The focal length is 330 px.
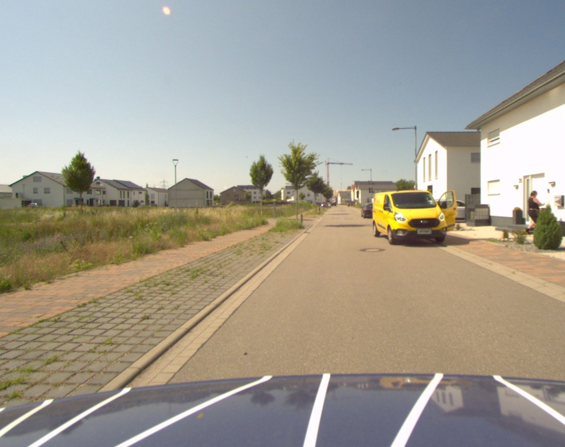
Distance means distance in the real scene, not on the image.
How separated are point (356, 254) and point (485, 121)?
11.7 metres

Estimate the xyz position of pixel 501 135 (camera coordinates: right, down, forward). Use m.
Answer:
(11.15, -4.44, 15.26)

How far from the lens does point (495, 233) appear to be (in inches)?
532

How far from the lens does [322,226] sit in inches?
911

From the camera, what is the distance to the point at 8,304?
6076mm

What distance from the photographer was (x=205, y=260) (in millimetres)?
10145

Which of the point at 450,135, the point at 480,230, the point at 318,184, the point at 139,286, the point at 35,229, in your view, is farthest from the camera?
the point at 318,184

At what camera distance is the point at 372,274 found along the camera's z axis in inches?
298

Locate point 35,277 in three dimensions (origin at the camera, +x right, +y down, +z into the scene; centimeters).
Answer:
(-455, 100, 706)

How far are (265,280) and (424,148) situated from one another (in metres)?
26.9

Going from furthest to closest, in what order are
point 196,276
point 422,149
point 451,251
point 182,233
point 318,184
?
point 318,184
point 422,149
point 182,233
point 451,251
point 196,276

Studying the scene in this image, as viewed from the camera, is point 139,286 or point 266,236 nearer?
point 139,286

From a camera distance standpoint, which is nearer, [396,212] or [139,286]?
[139,286]

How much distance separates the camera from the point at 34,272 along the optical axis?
7911 millimetres

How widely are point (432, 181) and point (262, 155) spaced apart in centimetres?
1574

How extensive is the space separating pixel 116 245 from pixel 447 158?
21928mm

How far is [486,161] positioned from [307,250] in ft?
40.7

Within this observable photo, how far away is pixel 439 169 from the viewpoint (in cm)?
2503

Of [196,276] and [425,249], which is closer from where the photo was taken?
[196,276]

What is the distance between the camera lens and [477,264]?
7922 mm

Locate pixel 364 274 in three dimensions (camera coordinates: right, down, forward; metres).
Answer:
(1.96, 1.18, 7.63)

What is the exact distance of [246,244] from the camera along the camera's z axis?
1399 centimetres

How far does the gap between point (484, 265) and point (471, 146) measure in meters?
18.8
